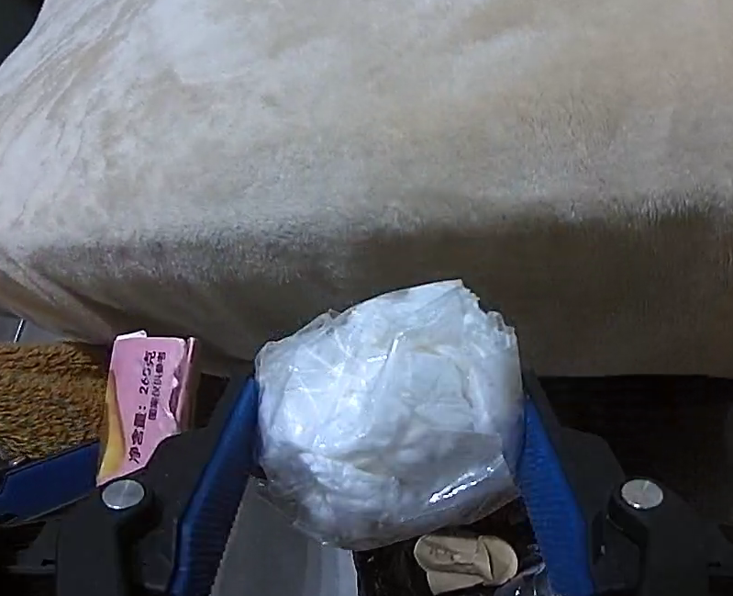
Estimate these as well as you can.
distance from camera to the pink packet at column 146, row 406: 16 centimetres
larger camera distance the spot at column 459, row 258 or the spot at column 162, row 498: the spot at column 459, row 258
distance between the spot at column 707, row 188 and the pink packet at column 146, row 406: 17 centimetres
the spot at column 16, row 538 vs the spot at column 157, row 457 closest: the spot at column 16, row 538
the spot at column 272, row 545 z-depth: 64 centimetres
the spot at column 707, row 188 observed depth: 13 centimetres
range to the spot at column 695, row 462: 46 centimetres
